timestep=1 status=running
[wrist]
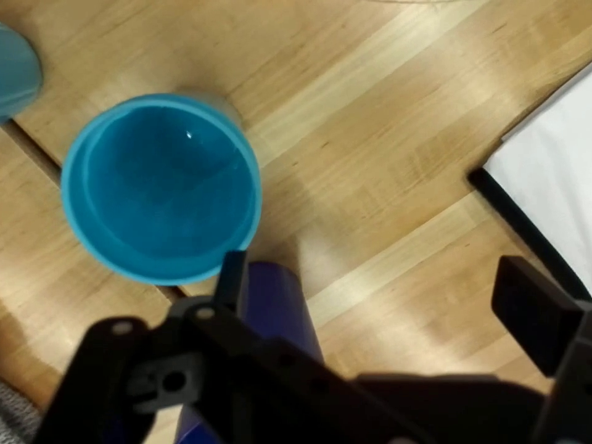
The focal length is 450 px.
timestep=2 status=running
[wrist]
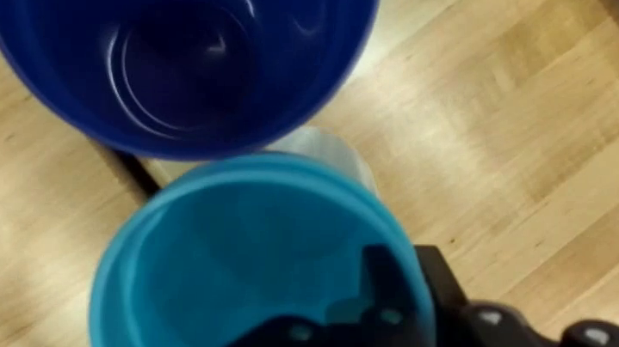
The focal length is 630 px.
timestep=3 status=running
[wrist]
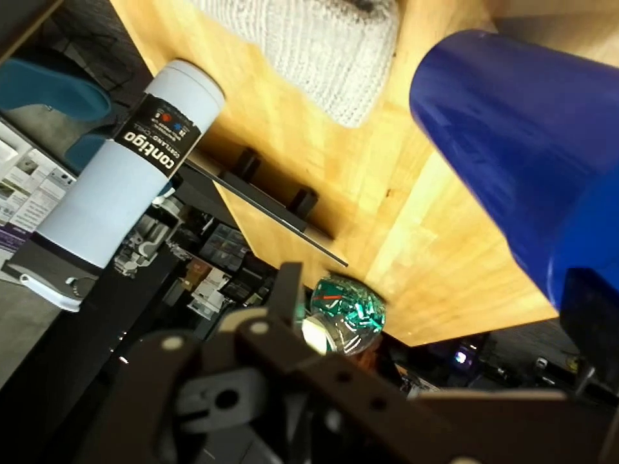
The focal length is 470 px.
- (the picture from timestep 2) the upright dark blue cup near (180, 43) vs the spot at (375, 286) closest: the spot at (375, 286)
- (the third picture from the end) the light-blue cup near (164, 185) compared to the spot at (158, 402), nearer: the spot at (158, 402)
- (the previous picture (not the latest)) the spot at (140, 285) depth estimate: 6.7 in
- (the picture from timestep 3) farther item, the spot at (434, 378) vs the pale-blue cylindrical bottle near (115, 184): the spot at (434, 378)
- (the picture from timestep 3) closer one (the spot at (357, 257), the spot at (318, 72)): the spot at (318, 72)
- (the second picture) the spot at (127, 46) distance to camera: 10.7 in
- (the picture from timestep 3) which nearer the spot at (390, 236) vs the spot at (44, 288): the spot at (44, 288)
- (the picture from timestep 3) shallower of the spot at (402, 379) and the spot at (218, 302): the spot at (402, 379)
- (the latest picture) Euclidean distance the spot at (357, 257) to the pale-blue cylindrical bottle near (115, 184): 19.6 in
